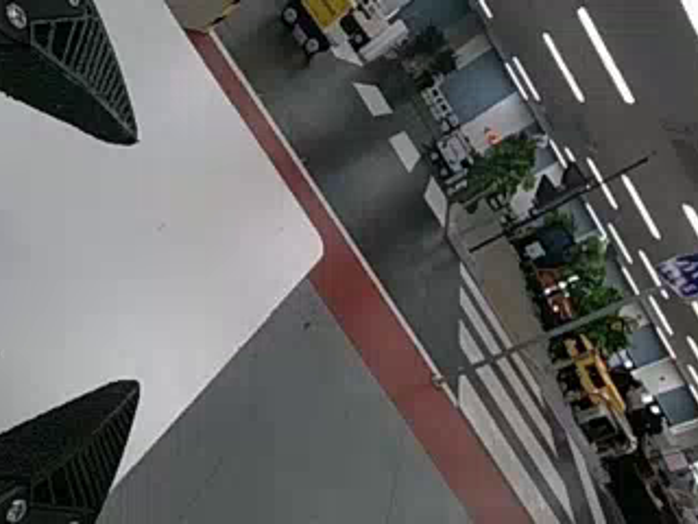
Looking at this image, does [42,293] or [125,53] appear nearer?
[42,293]

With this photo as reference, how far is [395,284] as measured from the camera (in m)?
3.738

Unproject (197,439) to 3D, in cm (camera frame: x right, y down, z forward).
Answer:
(-46.1, 54.1, 141.6)

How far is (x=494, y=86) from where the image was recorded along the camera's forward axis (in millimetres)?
9503

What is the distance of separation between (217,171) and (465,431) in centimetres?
329.5

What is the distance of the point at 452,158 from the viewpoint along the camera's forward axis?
9.603 metres

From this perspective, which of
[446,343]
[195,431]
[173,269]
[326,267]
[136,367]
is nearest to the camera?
[136,367]

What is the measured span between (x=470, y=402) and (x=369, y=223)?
5.445 feet

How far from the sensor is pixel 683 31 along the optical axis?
3.857 metres

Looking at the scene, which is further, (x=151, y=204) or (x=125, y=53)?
(x=125, y=53)

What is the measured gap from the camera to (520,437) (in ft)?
15.122

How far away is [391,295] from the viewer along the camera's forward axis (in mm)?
3542

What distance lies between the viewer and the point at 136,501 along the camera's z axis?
117.1cm

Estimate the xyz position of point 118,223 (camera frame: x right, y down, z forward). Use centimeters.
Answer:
(-19.9, -3.3, 39.8)

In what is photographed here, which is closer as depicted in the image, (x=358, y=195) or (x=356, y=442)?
(x=356, y=442)

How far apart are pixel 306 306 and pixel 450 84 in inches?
336.62

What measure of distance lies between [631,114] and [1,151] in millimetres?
6994

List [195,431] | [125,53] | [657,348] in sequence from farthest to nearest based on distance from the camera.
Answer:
1. [657,348]
2. [195,431]
3. [125,53]

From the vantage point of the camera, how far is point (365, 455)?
217.6cm

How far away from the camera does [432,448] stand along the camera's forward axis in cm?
283.8

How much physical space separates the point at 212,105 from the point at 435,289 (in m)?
4.197

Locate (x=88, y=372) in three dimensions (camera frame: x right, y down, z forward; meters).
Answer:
(-0.176, 0.074, 0.309)

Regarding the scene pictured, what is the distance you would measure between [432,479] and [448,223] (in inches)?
192.85
